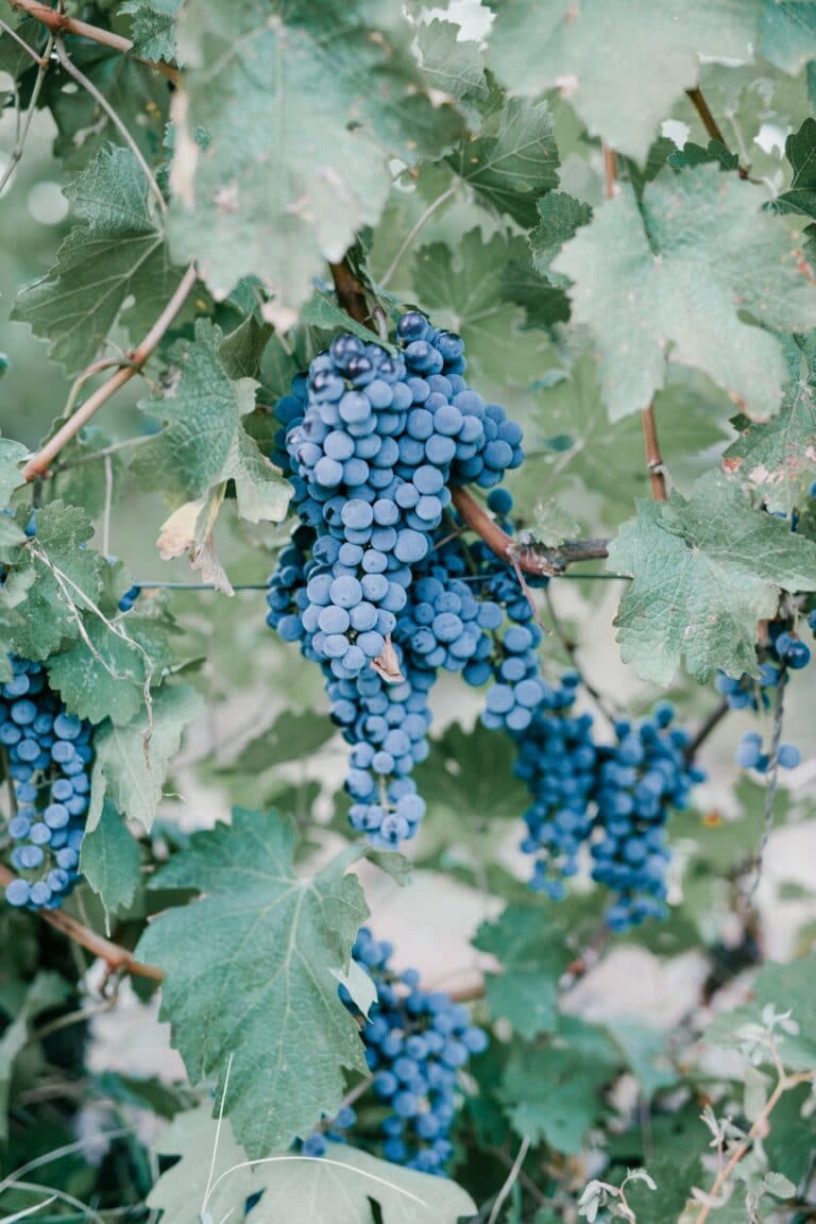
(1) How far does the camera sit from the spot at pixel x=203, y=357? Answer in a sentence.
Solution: Measured from the camera, the spot at pixel x=203, y=357 is 20.9 in away.
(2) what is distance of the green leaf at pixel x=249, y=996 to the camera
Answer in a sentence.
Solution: Seen from the camera, the green leaf at pixel x=249, y=996 lies at a depth of 21.9 in.
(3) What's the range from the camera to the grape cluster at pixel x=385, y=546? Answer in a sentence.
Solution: From the lens, the grape cluster at pixel x=385, y=546 is about 20.4 in away.
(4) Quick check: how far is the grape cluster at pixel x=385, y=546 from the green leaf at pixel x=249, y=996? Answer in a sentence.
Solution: In the real scene, the grape cluster at pixel x=385, y=546 and the green leaf at pixel x=249, y=996 are separated by 6.9 in, point to point.
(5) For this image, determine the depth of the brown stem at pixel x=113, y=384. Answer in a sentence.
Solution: The brown stem at pixel x=113, y=384 is at a depth of 21.6 in.
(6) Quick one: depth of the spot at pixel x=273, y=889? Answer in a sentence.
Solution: Looking through the camera, the spot at pixel x=273, y=889 is about 23.1 in away.
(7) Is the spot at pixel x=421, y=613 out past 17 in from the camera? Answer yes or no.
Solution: Yes.
